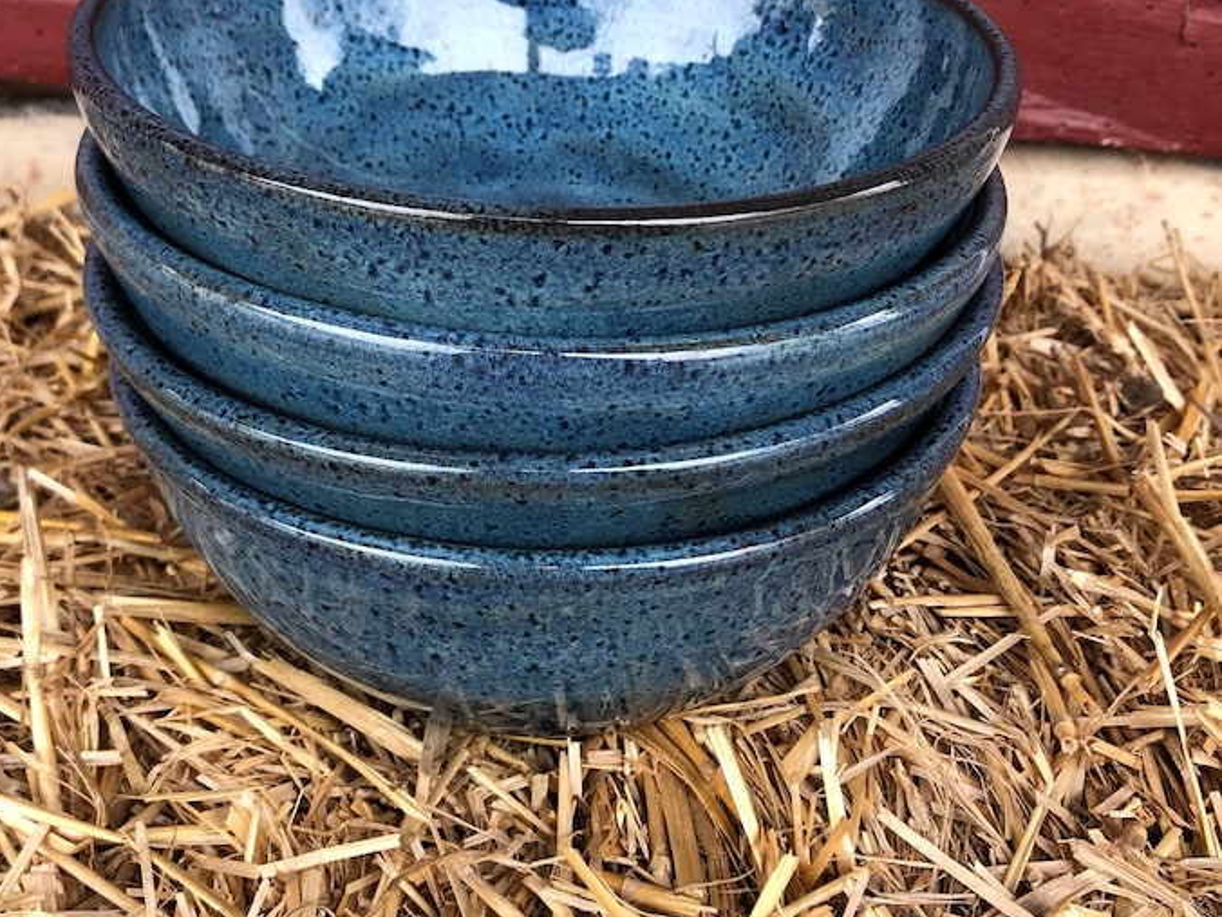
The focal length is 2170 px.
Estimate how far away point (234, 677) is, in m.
0.43
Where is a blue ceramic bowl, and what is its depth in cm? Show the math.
Position in the image: (539, 107)
Endpoints: (76, 85), (1009, 129)
Span in the image = sqrt((1009 - 76)^2 + (129 - 85)^2) = 934 px
Physical span: about 19.4 cm
Distance = focal length * physical span / span in the image = 2170 * 19.4 / 934 = 45.1 cm
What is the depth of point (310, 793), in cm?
40.1
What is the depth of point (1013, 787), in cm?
41.3
